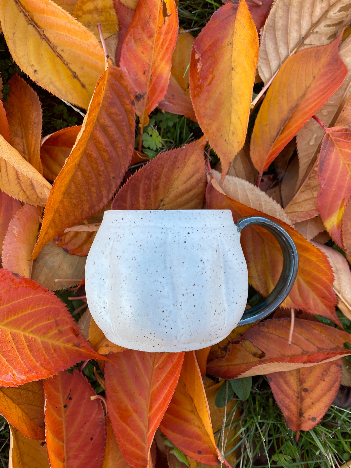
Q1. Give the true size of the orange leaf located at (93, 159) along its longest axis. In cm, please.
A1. 12.4 centimeters

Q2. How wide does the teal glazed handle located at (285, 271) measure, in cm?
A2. 4.3 centimeters

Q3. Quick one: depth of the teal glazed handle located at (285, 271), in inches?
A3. 10.8 inches

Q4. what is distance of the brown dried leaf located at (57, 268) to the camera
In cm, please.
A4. 31.0 centimeters

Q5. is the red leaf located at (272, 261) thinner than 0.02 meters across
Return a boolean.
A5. false

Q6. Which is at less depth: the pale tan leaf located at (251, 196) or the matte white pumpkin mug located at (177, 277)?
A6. the matte white pumpkin mug

